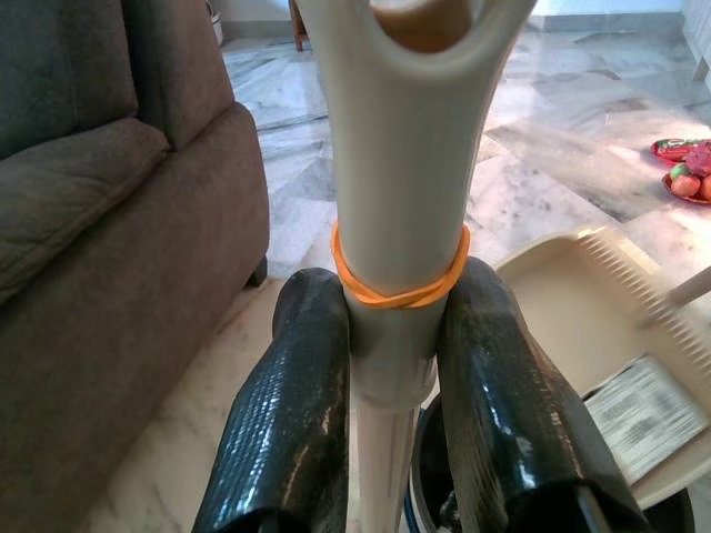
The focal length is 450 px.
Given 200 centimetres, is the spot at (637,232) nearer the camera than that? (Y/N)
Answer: Y
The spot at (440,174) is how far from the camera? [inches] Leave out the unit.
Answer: 2.6
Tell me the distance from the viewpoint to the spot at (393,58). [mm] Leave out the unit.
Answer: 79
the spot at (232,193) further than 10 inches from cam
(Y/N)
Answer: Y
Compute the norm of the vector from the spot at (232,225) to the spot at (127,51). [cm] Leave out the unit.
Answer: 34.4
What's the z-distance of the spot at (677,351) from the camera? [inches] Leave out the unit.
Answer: 15.9
